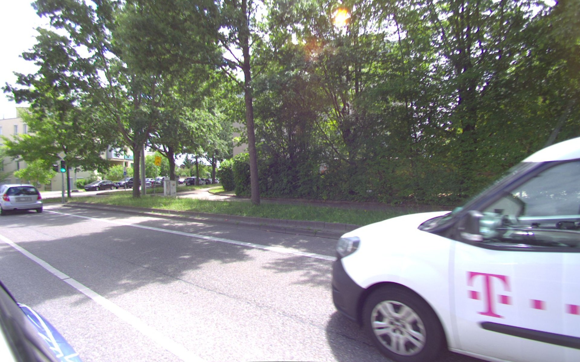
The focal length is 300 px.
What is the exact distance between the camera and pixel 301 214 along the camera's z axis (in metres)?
9.30

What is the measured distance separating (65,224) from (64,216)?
12.8ft

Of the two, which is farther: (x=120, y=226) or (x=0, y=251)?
(x=120, y=226)

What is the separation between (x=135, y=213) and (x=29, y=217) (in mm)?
5709

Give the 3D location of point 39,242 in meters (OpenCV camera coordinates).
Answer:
(-6.75, 1.65, 8.25)

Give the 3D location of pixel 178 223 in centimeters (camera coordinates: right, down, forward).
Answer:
(-406, 161, 1147)

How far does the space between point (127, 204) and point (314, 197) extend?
1091cm

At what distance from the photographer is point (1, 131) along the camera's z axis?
51261mm

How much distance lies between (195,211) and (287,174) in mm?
5826

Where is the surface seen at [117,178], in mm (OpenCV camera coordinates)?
(-32557, -269, 58472)

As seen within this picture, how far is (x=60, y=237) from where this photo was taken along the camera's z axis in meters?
8.90

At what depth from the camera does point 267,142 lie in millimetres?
18678

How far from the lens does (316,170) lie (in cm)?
1614

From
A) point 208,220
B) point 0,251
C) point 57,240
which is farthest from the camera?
point 208,220

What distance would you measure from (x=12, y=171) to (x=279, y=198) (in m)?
57.0

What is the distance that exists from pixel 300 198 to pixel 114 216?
930 cm

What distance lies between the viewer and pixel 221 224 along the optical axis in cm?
1013

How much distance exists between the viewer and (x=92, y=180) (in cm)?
5238

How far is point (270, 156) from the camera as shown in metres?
20.1

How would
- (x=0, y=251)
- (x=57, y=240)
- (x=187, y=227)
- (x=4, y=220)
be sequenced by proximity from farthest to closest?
(x=4, y=220), (x=187, y=227), (x=57, y=240), (x=0, y=251)

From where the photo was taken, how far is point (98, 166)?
1094 inches

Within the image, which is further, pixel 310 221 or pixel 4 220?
pixel 4 220

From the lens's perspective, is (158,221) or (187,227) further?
(158,221)
